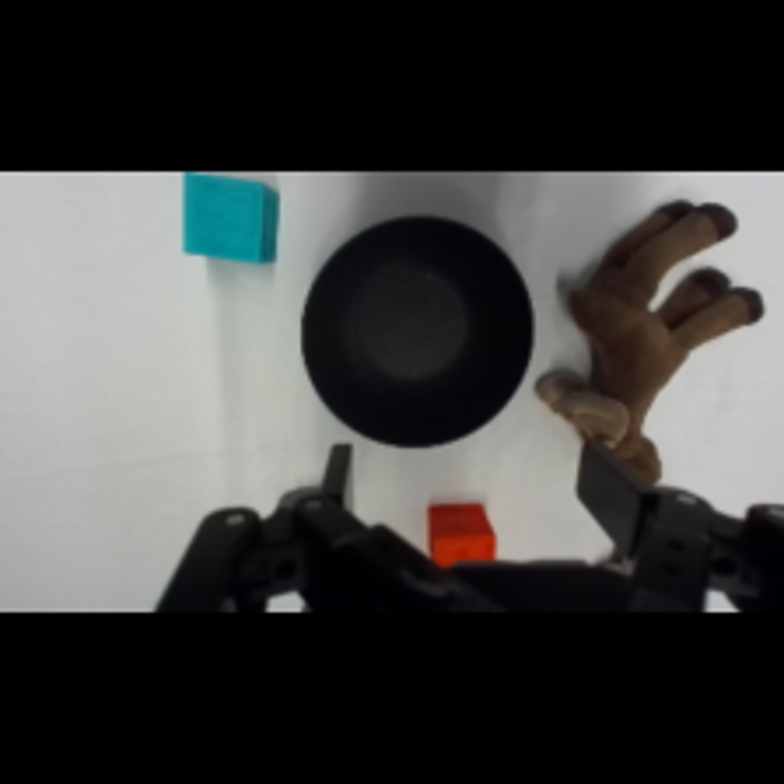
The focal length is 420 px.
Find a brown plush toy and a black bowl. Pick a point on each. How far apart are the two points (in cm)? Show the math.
Brown plush toy: pixel (638, 351), depth ≈ 33.8 cm
Black bowl: pixel (418, 330), depth ≈ 38.3 cm
Gap across the image ≈ 17.5 cm
Depth gap = 38.3 − 33.8 = 4.5 cm
Distance = √(gap across the image² + depth gap²) = √(17.5² + 4.5²) = 18.1 cm
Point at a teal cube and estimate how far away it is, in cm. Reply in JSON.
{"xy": [225, 218], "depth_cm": 31.7}
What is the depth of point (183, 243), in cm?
32.0
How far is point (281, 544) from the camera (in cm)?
9.9
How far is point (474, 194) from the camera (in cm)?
35.3
